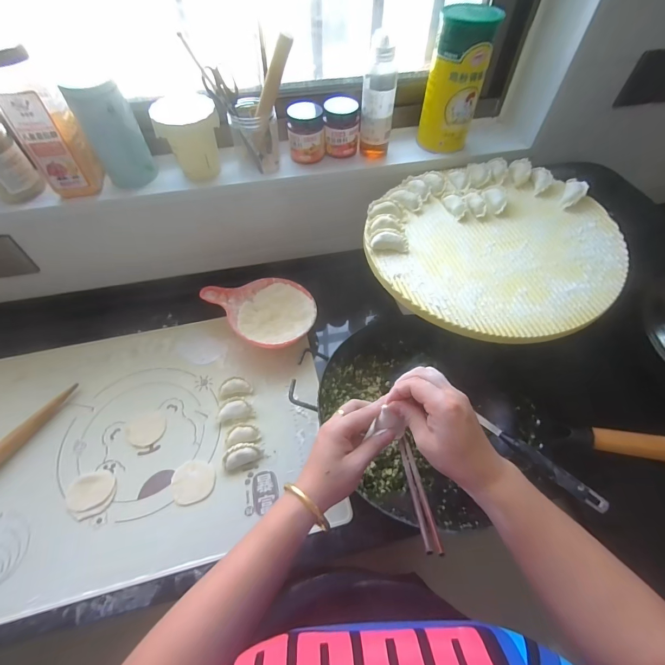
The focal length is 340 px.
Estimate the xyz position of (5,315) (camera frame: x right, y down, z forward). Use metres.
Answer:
(-0.714, -0.036, 0.743)

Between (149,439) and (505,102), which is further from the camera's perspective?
(505,102)

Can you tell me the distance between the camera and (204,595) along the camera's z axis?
0.942 ft

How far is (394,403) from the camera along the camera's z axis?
1.088ft

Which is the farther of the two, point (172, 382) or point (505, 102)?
point (505, 102)

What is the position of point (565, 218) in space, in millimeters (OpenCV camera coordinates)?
(390, -190, 571)

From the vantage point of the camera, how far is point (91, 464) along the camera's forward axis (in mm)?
566

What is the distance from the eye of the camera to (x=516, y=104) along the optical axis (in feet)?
2.379

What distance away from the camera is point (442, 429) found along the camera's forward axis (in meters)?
0.294

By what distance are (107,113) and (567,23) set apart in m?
0.775

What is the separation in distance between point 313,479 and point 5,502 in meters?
0.556

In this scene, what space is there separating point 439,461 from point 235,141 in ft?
2.113

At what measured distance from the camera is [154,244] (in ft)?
2.424

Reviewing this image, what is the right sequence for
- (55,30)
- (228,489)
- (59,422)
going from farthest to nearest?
(55,30), (59,422), (228,489)

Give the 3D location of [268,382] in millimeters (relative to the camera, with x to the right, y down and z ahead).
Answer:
(-120, 94, 644)

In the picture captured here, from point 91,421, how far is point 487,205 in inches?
31.44

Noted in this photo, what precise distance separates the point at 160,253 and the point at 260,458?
0.502m

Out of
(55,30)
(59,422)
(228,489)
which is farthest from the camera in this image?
(55,30)

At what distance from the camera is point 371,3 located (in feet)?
2.219

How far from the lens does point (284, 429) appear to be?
597 millimetres

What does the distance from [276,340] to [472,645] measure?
1.743 feet

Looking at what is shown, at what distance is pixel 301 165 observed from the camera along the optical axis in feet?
2.228

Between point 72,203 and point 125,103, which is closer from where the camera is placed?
point 125,103
